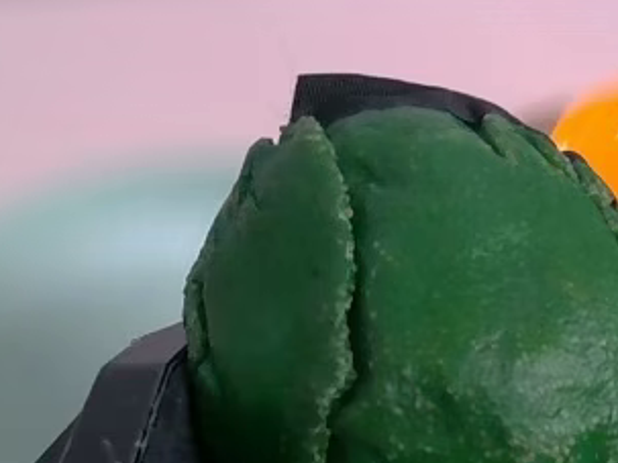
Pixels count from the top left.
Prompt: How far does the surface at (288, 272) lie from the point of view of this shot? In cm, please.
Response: about 7.6cm

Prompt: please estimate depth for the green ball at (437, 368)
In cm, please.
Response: about 6.9cm

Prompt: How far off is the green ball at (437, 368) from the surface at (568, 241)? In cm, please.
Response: about 2.1cm

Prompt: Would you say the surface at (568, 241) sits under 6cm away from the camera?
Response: no

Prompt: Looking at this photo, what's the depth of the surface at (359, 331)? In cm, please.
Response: about 7.1cm

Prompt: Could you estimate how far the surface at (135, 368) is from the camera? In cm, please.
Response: about 8.0cm

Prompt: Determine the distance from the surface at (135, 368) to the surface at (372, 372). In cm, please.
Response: about 2.5cm

